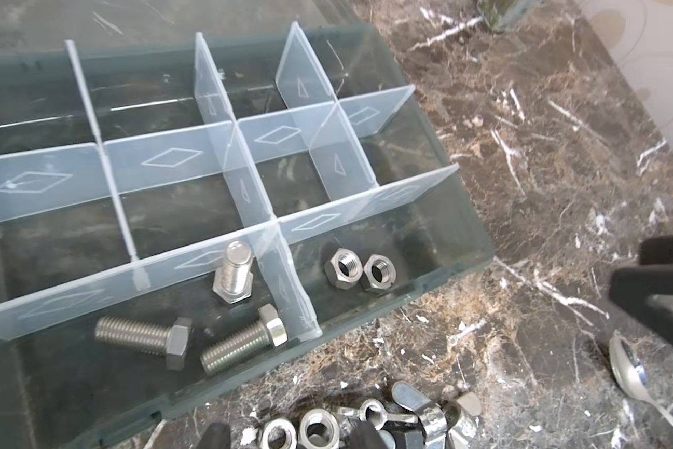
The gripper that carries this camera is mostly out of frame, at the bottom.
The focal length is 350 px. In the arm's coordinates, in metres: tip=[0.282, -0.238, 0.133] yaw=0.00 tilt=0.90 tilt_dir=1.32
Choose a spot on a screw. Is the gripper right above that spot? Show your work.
Screw: at (267, 331)
Going straight down, the gripper lands at: (223, 424)
Error right in the image ≈ 0.018 m
Error up in the image ≈ 0.046 m
Image right, in the arm's axes = (cos(yaw), sin(yaw)) = (cos(0.00), sin(0.00)) = (1.000, 0.000)
Image up, in the arm's axes = (-sin(yaw), cos(yaw)) = (0.000, 1.000)
Move = error right × image right + error up × image up = 0.018 × (1.000, 0.000) + 0.046 × (0.000, 1.000) = (0.018, 0.046) m
New position = tip + move = (0.282, -0.238) + (0.018, 0.046) = (0.300, -0.192) m
Distance to move = √(0.018² + 0.046²) = 0.049 m
Lined up (within 0.02 m)? 0.049 ≥ 0.02, so no
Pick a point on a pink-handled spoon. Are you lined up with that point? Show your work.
Pink-handled spoon: at (627, 368)
Going straight down, the gripper lands at: (223, 424)
Error right in the image ≈ 0.329 m
Error up in the image ≈ 0.031 m
Image right, in the arm's axes = (cos(yaw), sin(yaw)) = (cos(0.00), sin(0.00)) = (1.000, 0.000)
Image up, in the arm's axes = (-sin(yaw), cos(yaw)) = (0.000, 1.000)
Move = error right × image right + error up × image up = 0.329 × (1.000, 0.000) + 0.031 × (0.000, 1.000) = (0.329, 0.031) m
New position = tip + move = (0.282, -0.238) + (0.329, 0.031) = (0.611, -0.207) m
Distance to move = √(0.329² + 0.031²) = 0.330 m
Lined up (within 0.02 m)? 0.330 ≥ 0.02, so no
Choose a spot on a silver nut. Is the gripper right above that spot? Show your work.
Silver nut: at (343, 268)
Going straight down, the gripper lands at: (223, 424)
Error right in the image ≈ 0.079 m
Error up in the image ≈ 0.094 m
Image right, in the arm's axes = (cos(yaw), sin(yaw)) = (cos(0.00), sin(0.00)) = (1.000, 0.000)
Image up, in the arm's axes = (-sin(yaw), cos(yaw)) = (0.000, 1.000)
Move = error right × image right + error up × image up = 0.079 × (1.000, 0.000) + 0.094 × (0.000, 1.000) = (0.079, 0.094) m
New position = tip + move = (0.282, -0.238) + (0.079, 0.094) = (0.361, -0.144) m
Distance to move = √(0.079² + 0.094²) = 0.123 m
Lined up (within 0.02 m)? 0.123 ≥ 0.02, so no
